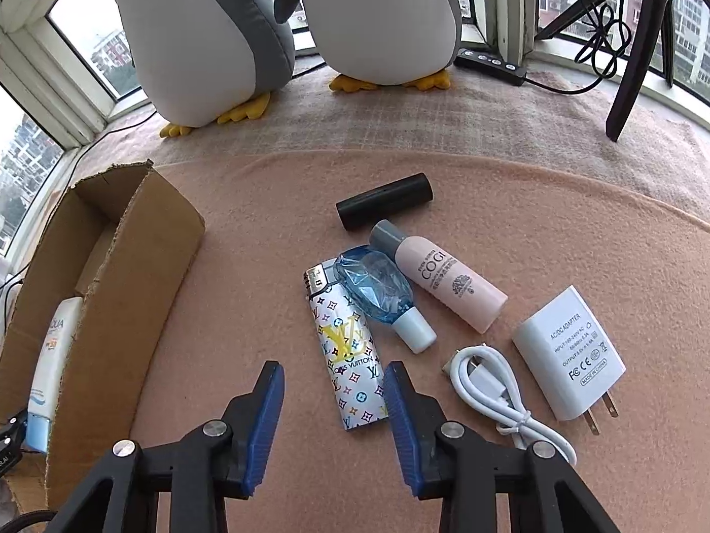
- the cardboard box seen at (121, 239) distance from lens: 135 millimetres.
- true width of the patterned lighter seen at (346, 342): 23 millimetres.
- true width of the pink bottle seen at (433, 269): 19 millimetres.
